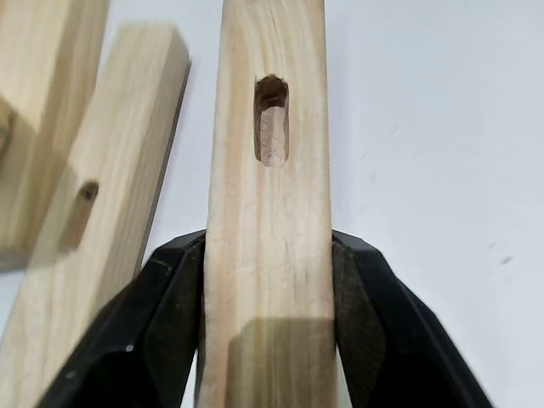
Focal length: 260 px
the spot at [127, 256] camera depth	113 millimetres.
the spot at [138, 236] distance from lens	119 millimetres.
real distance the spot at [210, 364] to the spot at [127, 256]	68 millimetres.
